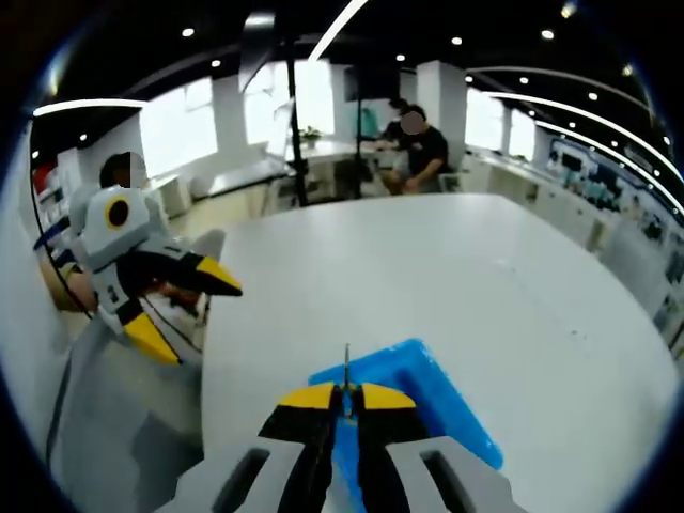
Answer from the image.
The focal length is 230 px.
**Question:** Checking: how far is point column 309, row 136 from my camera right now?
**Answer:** Around 257.9 cm.

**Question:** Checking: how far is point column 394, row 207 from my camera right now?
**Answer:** Around 67.2 cm.

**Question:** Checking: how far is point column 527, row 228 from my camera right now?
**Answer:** Around 59.2 cm.

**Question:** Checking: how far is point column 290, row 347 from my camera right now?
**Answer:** Around 28.1 cm.

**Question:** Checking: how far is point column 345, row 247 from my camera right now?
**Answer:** Around 48.2 cm.

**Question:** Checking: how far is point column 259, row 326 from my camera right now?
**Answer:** Around 30.8 cm.

